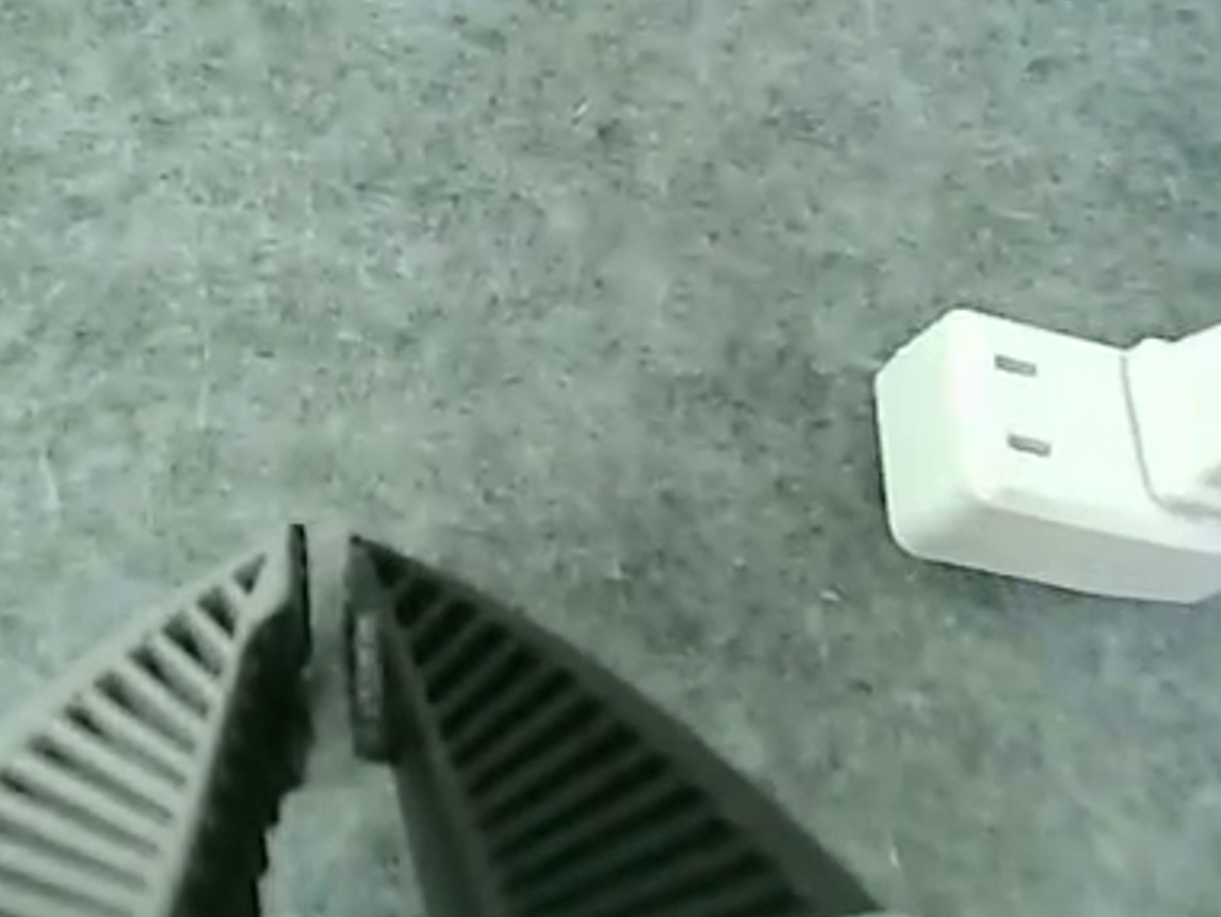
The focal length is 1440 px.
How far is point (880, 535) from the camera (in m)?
0.202
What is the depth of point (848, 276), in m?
0.223
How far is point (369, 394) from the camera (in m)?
0.203
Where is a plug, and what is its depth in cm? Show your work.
Position in the image: (1011, 464)
Opposite edges: (1053, 582), (1104, 345)
Size in pixels = √((1104 - 1053)² + (582 - 345)²) = 242 px
Actual size ≈ 3.3 cm
Depth = focal length × actual size / size in pixels = 1440 × 3.3 / 242 = 19.6 cm
